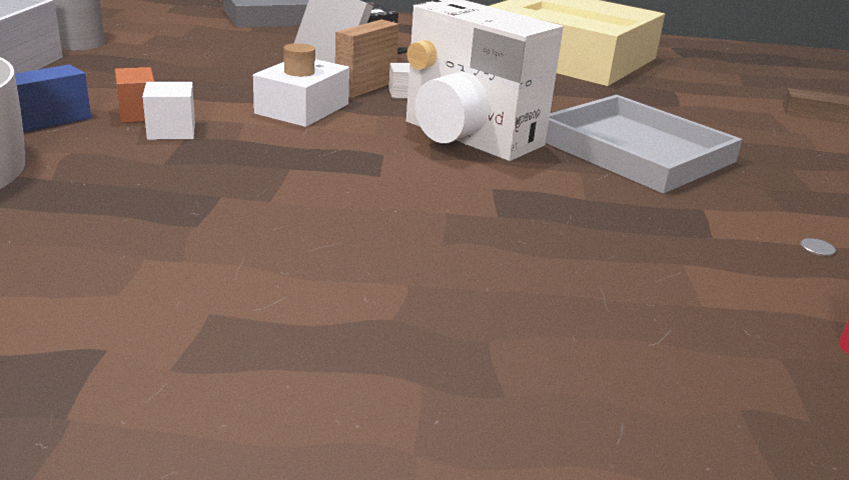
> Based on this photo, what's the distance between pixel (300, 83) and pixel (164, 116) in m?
0.108m
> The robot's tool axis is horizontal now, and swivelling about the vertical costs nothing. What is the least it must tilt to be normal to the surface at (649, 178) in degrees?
0°
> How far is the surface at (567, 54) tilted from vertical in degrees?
0°
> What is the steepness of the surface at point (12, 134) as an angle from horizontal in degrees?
87°
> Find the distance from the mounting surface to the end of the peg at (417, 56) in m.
0.012m
